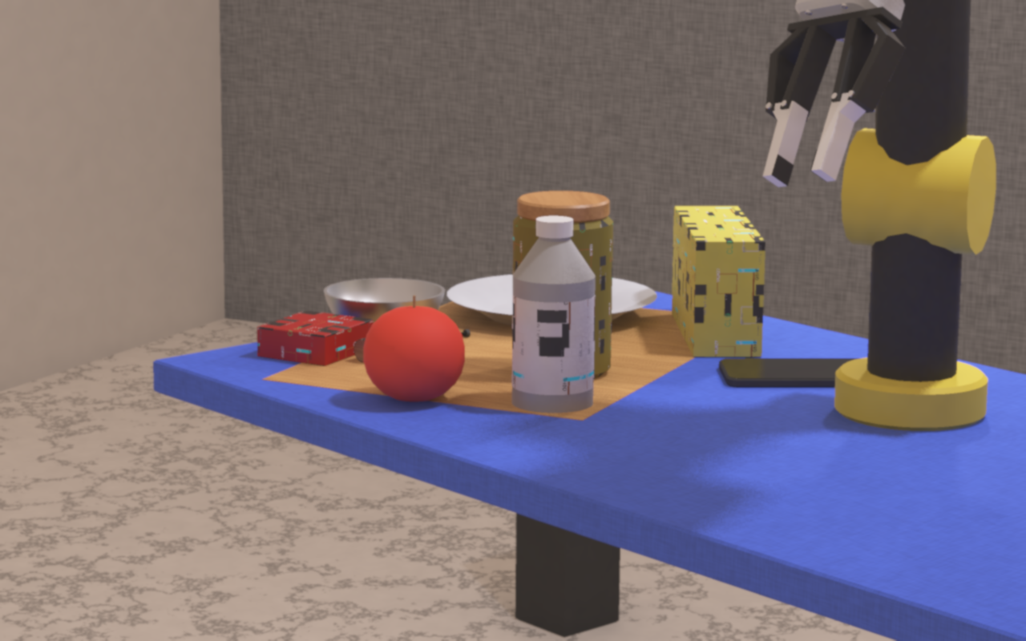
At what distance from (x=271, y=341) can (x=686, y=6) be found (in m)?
3.811

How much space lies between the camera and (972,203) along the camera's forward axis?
1.964 meters

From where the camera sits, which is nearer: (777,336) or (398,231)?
(777,336)

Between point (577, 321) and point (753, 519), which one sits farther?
point (577, 321)

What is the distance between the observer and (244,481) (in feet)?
16.957

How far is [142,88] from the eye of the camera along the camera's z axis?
625.8 centimetres

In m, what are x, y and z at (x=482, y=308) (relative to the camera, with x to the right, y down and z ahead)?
(-0.029, -0.011, 2.389)

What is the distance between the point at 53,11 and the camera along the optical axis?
591.5cm

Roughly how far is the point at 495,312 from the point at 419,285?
0.284 ft

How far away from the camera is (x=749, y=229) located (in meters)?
2.269

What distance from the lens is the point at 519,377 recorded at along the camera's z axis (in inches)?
80.59

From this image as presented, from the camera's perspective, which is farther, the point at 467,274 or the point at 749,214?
the point at 467,274

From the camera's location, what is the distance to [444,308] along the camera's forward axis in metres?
2.426

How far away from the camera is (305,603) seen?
4.421 metres

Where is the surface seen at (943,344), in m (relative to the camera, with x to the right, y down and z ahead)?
(0.345, 0.020, 2.007)

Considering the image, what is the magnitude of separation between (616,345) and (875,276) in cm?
33.5

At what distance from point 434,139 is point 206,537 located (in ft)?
5.803
